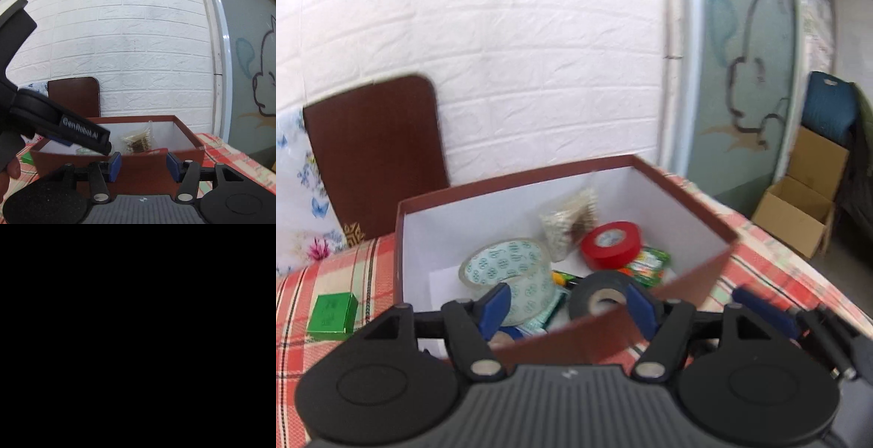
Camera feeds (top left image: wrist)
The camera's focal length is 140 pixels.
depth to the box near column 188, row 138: 262 millimeters.
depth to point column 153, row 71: 551 millimeters.
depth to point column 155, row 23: 518 millimeters.
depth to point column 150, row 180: 212 millimeters.
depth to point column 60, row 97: 504 millimeters.
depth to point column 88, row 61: 518 millimeters.
